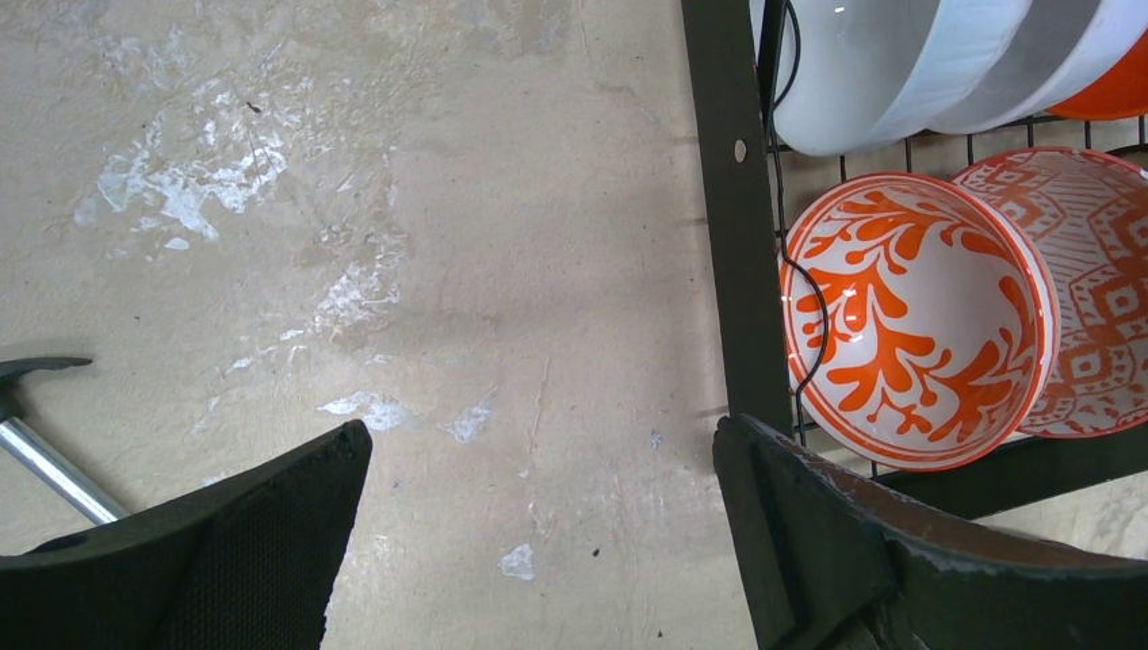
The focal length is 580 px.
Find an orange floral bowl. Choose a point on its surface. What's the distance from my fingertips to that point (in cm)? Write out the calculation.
Where the fingertips would meet: pixel (552, 429), depth ~ 14.8 cm
Orange floral bowl: pixel (922, 264), depth ~ 24.8 cm
Forward = object depth - fingertip depth = 24.8 - 14.8 = 10.0 cm
Right of the fingertips ~ 15.4 cm
Down from the fingertips ~ -5.3 cm
Straight-line distance = sqrt(forward**2 + right**2 + down**2) = sqrt(10.0**2 + 15.4**2 + (-5.3)**2) = 19.1 cm
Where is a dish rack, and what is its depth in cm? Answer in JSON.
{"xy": [1034, 467], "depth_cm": 26.2}
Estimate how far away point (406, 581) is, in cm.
25.6
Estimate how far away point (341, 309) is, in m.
0.243
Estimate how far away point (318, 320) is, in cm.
24.2
